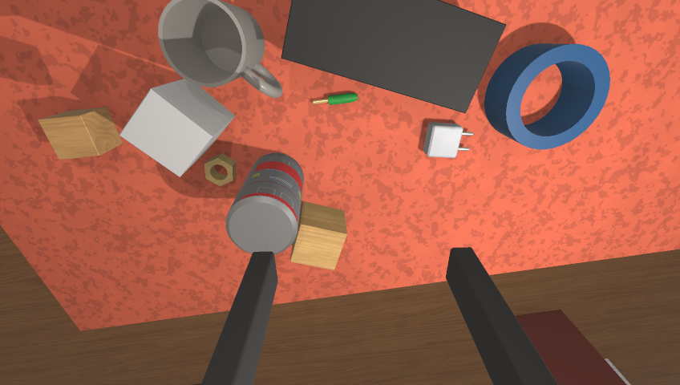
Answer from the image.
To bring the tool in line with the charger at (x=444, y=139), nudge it right.
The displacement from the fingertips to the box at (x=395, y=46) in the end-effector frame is 3.7 centimeters to the right, 9.8 centimeters up and 16.2 centimeters forward.
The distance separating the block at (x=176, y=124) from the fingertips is 21.4 centimeters.
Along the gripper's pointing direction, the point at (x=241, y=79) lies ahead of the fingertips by 23.1 centimeters.
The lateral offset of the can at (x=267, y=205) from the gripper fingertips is 7.5 centimeters to the left.
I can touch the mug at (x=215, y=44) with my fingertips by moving 13.8 centimeters to the left, 9.8 centimeters up and 22.6 centimeters forward.
